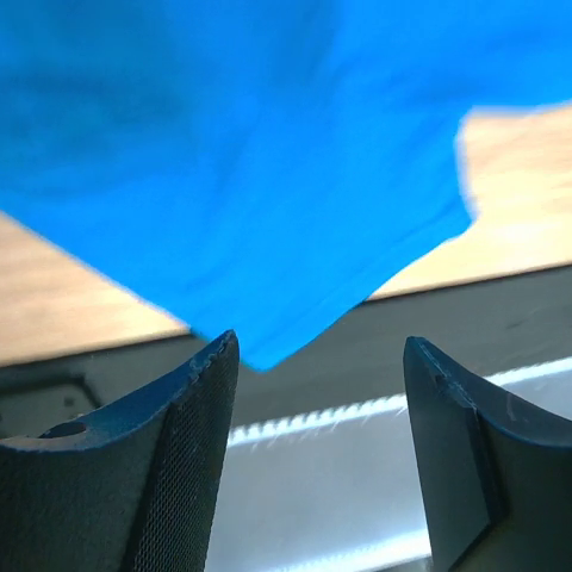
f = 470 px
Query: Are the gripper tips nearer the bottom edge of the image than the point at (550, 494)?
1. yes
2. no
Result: 2
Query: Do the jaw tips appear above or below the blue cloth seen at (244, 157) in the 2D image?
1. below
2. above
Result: 1
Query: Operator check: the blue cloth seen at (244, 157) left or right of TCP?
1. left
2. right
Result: 1
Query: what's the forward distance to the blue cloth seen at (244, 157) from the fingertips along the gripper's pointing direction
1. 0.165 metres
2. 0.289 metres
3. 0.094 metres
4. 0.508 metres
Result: 3
